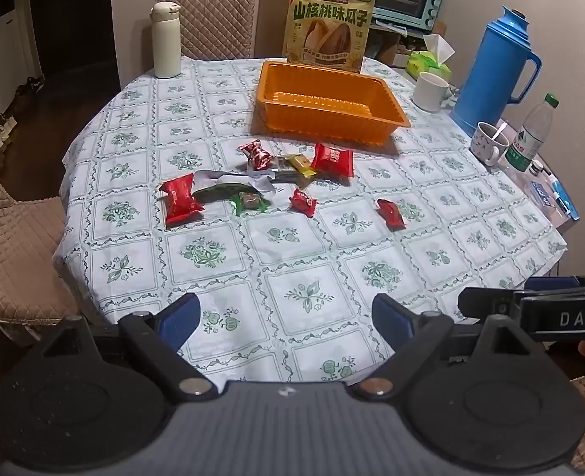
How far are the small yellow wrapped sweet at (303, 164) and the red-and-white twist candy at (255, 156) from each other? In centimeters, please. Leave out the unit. 6.9
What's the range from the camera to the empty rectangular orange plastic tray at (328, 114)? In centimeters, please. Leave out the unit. 49.5
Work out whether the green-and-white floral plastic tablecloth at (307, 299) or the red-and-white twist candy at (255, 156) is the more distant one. red-and-white twist candy
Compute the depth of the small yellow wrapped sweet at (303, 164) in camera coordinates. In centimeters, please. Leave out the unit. 43.4
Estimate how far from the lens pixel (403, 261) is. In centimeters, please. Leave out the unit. 39.3
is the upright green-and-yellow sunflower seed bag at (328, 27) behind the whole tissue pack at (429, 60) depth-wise no
